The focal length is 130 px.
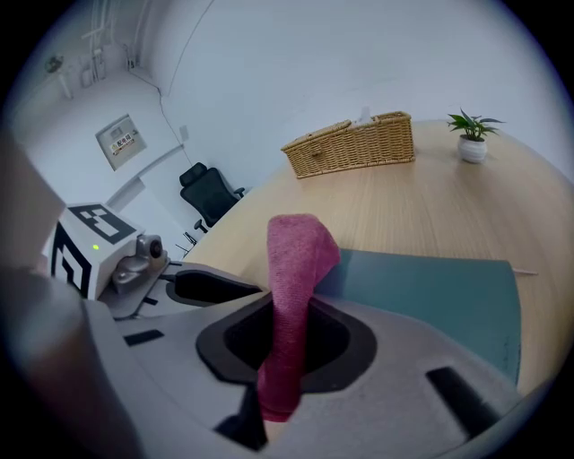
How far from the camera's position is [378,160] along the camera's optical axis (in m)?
0.239

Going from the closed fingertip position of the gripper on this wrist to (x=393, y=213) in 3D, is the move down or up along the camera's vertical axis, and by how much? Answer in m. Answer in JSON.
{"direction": "up", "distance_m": 0.067}

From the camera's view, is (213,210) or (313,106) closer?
(313,106)

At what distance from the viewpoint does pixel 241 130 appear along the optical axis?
0.964 m

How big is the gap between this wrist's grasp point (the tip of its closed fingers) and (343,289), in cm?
5.6

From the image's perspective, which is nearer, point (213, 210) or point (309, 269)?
point (309, 269)

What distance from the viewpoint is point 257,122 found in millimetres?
854

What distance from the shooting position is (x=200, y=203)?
141.4cm

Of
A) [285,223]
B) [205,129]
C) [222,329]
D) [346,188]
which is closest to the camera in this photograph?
[222,329]

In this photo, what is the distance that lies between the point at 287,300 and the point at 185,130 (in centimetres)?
211.9

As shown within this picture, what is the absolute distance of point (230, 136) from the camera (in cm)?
106.3

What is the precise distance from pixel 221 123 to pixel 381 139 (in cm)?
133.9

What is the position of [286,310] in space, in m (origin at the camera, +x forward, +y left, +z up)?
(0.081, 0.002, -0.058)

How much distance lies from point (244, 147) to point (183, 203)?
1.095m

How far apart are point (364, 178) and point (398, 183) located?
66 mm

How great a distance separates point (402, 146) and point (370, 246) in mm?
227

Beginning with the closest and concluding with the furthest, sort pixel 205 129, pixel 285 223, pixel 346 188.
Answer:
1. pixel 285 223
2. pixel 346 188
3. pixel 205 129

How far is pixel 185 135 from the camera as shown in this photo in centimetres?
127.6

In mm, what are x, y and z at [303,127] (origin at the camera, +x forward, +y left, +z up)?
(753, -94, 620)

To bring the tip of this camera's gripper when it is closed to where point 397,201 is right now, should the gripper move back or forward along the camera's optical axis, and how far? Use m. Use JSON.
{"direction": "forward", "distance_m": 0.051}

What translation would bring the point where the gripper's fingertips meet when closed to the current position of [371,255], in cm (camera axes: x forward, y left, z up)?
(1.0, -8.7, 2.3)

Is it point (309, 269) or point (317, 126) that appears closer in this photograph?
point (309, 269)

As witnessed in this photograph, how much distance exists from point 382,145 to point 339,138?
90 mm

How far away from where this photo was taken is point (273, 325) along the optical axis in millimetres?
84

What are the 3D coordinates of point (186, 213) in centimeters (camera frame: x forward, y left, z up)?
(148.2, 131.6, 13.6)

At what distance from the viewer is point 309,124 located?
71.8 centimetres

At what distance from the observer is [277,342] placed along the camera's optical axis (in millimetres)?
80
